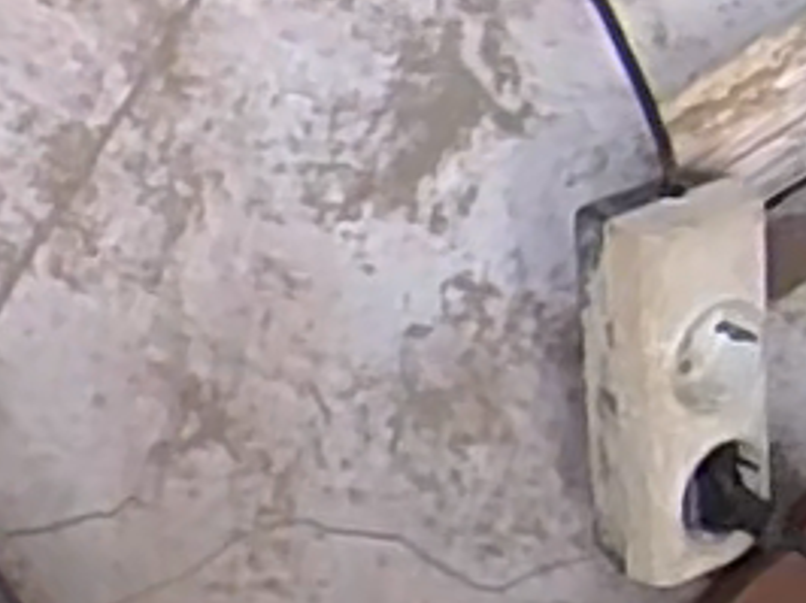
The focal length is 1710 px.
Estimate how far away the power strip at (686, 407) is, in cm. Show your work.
Opposite edges: (672, 194), (675, 586)
Physical size ≈ 13.7 cm
Size in the image = sqrt((675 - 672)^2 + (586 - 194)^2) = 392 px
Depth = focal length * physical size / size in the image = 1710 * 13.7 / 392 = 59.8 cm
